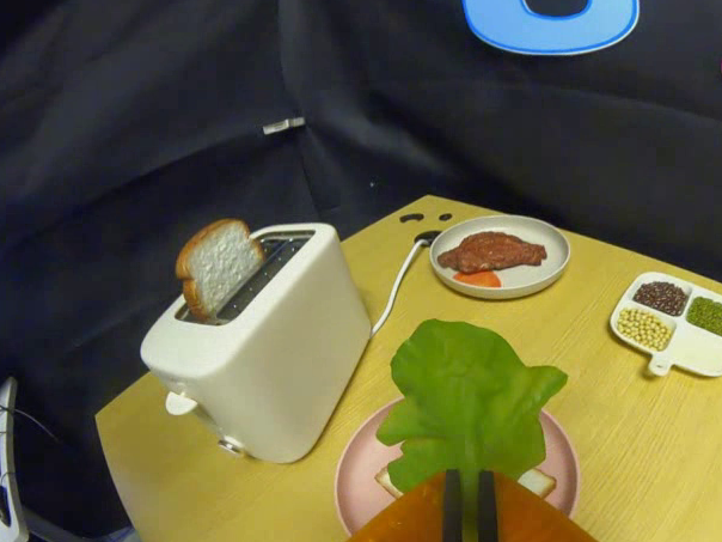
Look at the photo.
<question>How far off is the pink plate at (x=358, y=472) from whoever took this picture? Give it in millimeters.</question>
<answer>~294 millimeters</answer>
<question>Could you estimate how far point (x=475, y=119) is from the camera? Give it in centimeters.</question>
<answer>~64.2 centimeters</answer>
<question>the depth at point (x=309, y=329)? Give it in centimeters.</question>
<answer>~34.7 centimeters</answer>
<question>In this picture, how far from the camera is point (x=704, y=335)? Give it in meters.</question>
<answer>~0.298 meters</answer>
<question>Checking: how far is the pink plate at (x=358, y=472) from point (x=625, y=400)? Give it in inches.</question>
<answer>~10.5 inches</answer>
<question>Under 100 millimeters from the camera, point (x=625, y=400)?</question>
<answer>no</answer>
